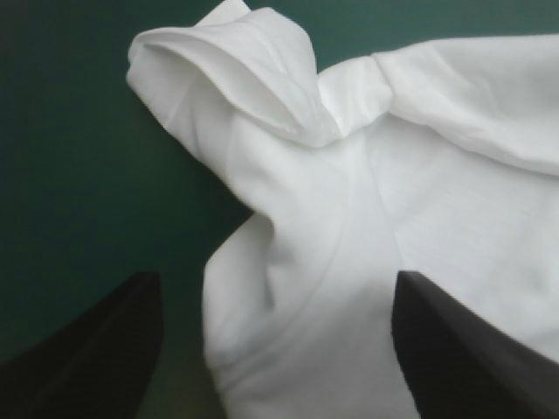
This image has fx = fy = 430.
[INFO] the spot at (20, 347)-the spot at (292, 159) closer to camera: the spot at (292, 159)
[INFO] sensor-to-spot at (489, 235) distance: 16.7 cm
[INFO] the spot at (69, 172) camera distance: 21.4 cm
[INFO] the spot at (166, 147) observed depth: 20.6 cm
[INFO] the spot at (54, 265) z distance from camera: 20.6 cm
[INFO] Distance (the spot at (166, 147), the spot at (69, 172)): 5.2 cm
[INFO] the spot at (76, 143) distance from viewpoint: 21.7 cm
